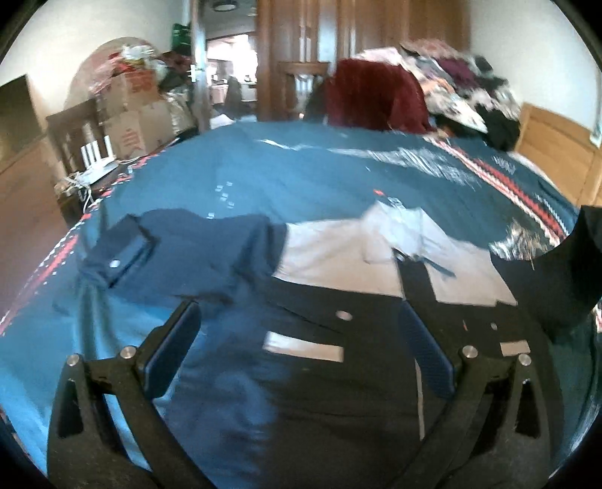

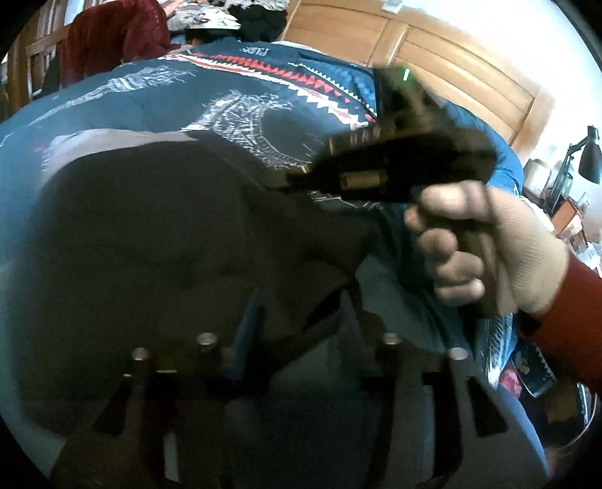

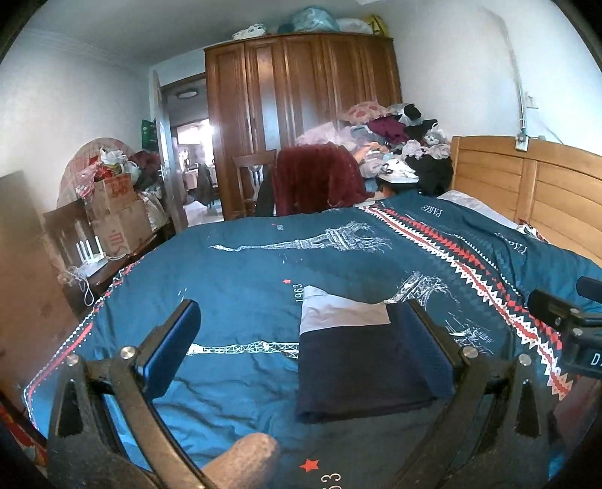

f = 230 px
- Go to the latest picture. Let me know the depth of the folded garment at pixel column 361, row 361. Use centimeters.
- 39.8cm
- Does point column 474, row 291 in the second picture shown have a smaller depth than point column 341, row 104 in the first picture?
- yes
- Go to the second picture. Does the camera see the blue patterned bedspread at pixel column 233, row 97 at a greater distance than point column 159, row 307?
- yes
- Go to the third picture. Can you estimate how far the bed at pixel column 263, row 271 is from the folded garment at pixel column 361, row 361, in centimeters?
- 49.2cm
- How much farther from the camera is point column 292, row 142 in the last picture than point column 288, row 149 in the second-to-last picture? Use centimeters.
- 168.3cm
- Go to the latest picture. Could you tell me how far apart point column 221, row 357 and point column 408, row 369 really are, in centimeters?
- 40.1cm
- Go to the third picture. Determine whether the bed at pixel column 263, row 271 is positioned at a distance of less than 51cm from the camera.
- no
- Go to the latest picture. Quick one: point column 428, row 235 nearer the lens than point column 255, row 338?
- no
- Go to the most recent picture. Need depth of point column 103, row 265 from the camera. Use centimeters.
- 119.4cm
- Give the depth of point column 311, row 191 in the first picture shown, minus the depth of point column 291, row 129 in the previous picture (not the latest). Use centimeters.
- 15.3cm
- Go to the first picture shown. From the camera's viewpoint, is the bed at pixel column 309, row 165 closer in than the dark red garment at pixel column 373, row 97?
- yes
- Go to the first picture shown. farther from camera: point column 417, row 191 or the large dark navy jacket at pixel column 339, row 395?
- point column 417, row 191
